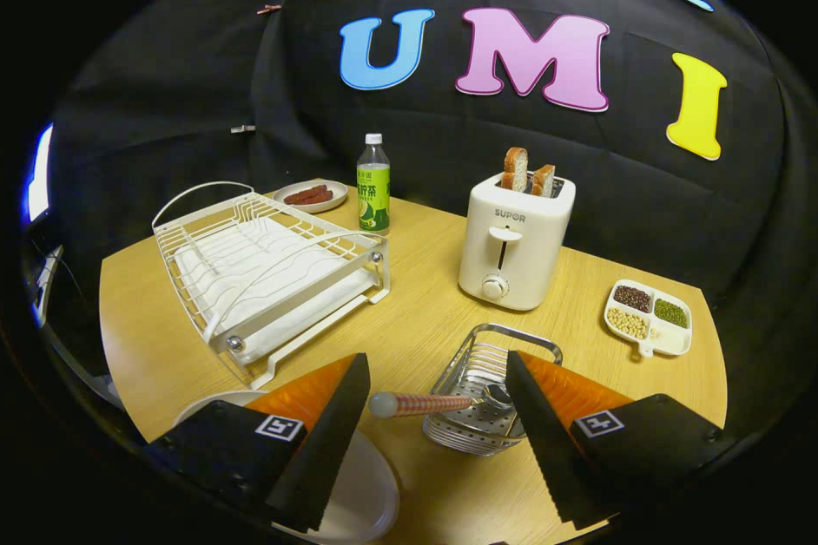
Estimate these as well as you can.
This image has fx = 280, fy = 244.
- the white divided tray near (667,339) ↔ the plate near (335,186) distance: 82.3 cm
- the white toaster span across: 11.6 cm
- closest between the plate near (335,186) and the white toaster: the white toaster
- the green-labelled bottle distance from viewpoint: 47.5 cm
